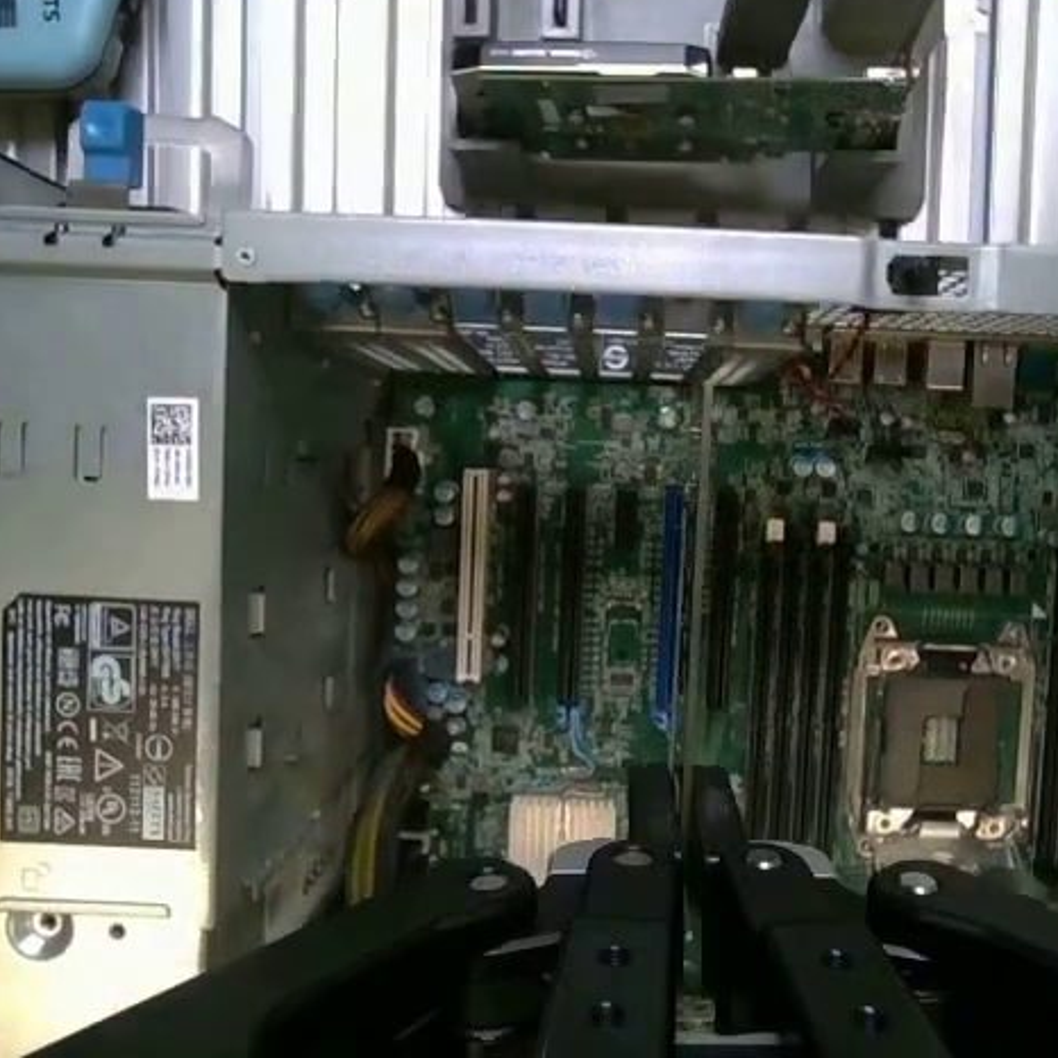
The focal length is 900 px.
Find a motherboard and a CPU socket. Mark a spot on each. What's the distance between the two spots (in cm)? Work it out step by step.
Motherboard: pixel (854, 582), depth: about 37.0 cm
CPU socket: pixel (941, 711), depth: about 37.2 cm
Difference across the image: about 6.6 cm
Depth difference = 37.2 - 37.0 = 0.2 cm
Straight-line distance = sqrt(difference across the image^2 + depth difference^2) = sqrt(6.6^2 + 0.2^2) = 6.6 cm
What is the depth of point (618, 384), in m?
0.367
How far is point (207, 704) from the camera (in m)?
0.228
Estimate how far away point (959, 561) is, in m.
0.371
